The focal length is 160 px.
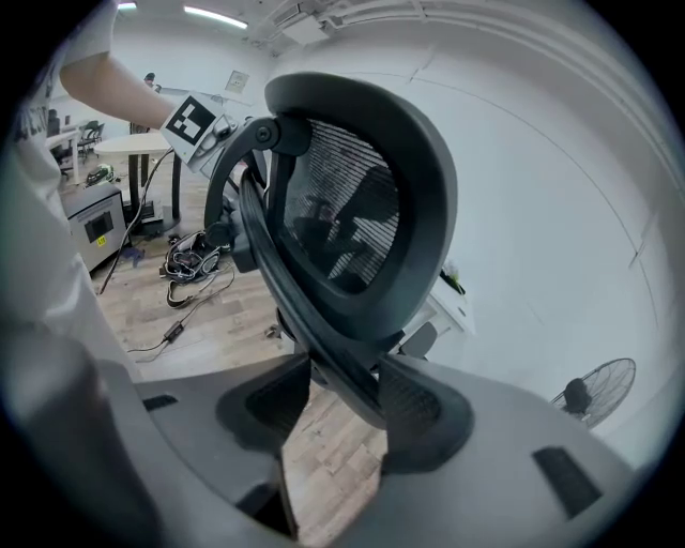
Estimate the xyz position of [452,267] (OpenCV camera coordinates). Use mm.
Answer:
(770, -40, 1010)

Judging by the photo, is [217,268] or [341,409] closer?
[341,409]

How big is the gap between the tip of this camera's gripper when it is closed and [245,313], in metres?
1.061

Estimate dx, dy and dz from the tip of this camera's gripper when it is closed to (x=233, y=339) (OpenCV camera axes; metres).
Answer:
(-0.624, 0.335, 0.677)

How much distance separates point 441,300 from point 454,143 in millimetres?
1214

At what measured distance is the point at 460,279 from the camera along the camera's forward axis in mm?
1095

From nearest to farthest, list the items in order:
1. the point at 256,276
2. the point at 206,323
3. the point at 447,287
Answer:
the point at 206,323 → the point at 447,287 → the point at 256,276

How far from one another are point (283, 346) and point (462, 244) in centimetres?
145.8

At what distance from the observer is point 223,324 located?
80.3cm

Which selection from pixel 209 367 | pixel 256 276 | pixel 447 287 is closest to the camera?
pixel 209 367

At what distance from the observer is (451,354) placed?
1204 mm

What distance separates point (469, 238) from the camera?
1007mm

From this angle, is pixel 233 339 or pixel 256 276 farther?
pixel 256 276

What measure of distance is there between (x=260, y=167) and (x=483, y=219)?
1357 millimetres

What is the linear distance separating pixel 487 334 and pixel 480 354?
20.8cm

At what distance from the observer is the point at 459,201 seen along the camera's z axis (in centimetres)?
99.6

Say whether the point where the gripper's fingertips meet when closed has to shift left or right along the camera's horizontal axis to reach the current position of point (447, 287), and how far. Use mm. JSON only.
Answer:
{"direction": "right", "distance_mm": 672}

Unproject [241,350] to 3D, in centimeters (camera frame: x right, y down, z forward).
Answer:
(-57.6, 44.1, 76.9)

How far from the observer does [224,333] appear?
776 mm

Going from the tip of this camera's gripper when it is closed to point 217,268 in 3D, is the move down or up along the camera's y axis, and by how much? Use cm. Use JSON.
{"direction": "up", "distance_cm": 8.7}

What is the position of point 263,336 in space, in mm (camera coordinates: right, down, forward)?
(-492, 397, 900)

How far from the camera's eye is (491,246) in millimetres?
910

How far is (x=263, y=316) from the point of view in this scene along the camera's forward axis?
0.993m

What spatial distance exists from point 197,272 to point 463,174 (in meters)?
2.024

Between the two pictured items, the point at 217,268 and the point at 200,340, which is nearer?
the point at 200,340

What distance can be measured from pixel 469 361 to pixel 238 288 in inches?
78.02

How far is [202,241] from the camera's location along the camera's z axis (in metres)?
1.027
